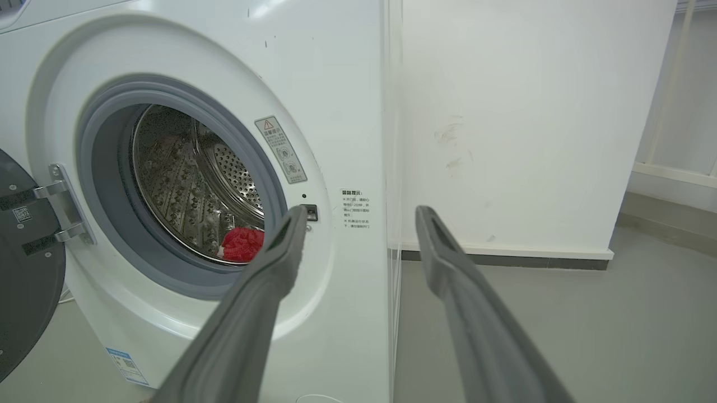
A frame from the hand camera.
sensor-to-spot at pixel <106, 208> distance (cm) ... 43.1
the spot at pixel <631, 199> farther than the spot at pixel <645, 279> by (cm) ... 39.5
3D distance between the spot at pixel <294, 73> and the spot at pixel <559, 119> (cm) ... 82.1
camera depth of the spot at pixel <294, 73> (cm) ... 26.8
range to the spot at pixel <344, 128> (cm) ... 27.9
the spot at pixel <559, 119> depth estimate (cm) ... 77.2
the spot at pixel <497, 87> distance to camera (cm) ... 77.2
